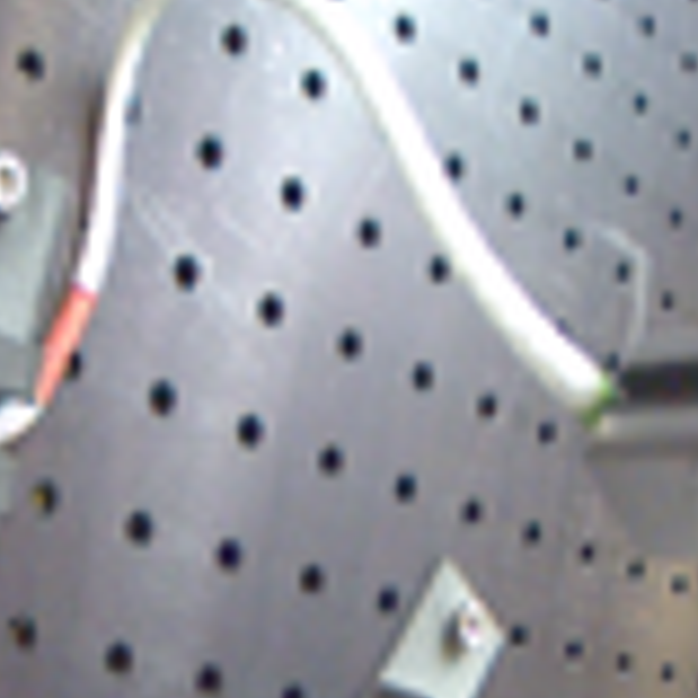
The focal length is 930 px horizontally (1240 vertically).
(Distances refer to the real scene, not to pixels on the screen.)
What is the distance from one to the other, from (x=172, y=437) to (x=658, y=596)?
0.184 meters

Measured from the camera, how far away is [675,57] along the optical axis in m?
0.337

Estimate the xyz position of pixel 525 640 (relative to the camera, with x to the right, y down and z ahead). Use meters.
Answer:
(0.056, 0.070, 0.286)

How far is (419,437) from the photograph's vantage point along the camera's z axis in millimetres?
269

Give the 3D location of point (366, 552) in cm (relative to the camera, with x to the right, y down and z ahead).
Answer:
(0.5, 4.3, 25.8)

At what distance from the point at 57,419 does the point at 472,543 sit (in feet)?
0.417

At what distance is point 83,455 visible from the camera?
22.0 centimetres

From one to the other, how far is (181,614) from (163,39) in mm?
111

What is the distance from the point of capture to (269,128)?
0.821 feet

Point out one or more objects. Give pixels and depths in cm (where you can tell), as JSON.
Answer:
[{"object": "board", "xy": [260, 534], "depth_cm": 24.2}, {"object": "red band", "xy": [57, 331]}, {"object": "cable", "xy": [419, 154]}]

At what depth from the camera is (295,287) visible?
252 mm

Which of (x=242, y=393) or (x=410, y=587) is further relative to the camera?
(x=410, y=587)

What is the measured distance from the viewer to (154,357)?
23.1 cm

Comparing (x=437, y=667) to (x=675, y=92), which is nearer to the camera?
(x=437, y=667)

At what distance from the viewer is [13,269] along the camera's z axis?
0.686 feet

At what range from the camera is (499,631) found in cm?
27.9

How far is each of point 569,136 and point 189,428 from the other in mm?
152
